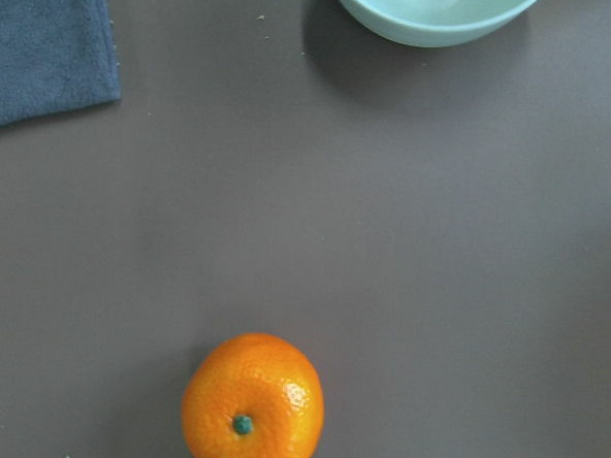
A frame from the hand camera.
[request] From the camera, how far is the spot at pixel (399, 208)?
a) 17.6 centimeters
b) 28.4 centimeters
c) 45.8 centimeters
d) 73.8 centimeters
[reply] b) 28.4 centimeters
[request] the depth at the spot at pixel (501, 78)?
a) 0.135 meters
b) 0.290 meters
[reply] b) 0.290 meters
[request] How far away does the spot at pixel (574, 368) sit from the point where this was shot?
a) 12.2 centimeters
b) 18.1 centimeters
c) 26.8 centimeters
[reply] c) 26.8 centimeters
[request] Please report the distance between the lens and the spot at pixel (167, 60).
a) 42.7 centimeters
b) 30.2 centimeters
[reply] b) 30.2 centimeters
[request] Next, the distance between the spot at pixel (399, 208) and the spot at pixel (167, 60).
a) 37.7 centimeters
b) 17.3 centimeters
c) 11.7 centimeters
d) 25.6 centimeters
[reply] b) 17.3 centimeters
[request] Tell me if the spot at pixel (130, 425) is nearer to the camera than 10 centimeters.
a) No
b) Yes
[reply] a) No
